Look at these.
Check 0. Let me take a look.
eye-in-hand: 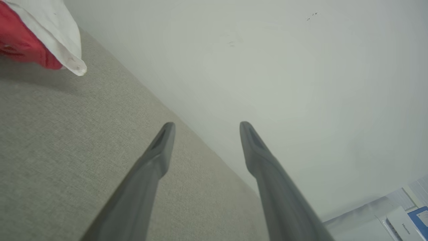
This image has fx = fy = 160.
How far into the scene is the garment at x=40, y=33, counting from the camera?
Approx. 15.5 cm
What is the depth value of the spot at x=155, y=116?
Approx. 37.1 cm
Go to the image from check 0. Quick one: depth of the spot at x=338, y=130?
Approx. 71.8 cm
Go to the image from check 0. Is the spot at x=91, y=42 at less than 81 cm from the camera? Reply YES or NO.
YES
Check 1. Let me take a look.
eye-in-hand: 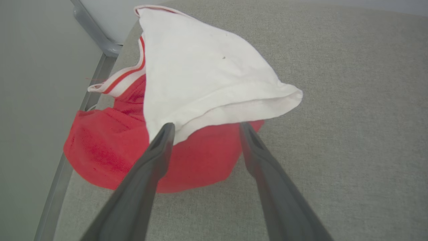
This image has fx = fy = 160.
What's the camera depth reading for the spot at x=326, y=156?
Approx. 16.8 cm
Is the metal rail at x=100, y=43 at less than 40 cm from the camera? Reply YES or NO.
NO
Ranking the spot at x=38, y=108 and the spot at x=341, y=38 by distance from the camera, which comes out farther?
The spot at x=38, y=108
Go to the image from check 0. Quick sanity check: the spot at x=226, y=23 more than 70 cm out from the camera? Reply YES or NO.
NO
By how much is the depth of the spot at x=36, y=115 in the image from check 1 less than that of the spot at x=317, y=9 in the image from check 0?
8.8 cm
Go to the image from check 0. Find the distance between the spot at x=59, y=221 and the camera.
Approx. 14.3 cm
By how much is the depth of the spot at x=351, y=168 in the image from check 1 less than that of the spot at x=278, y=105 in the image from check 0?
49.3 cm
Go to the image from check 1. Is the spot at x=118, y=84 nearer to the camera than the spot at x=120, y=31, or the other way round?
The spot at x=118, y=84
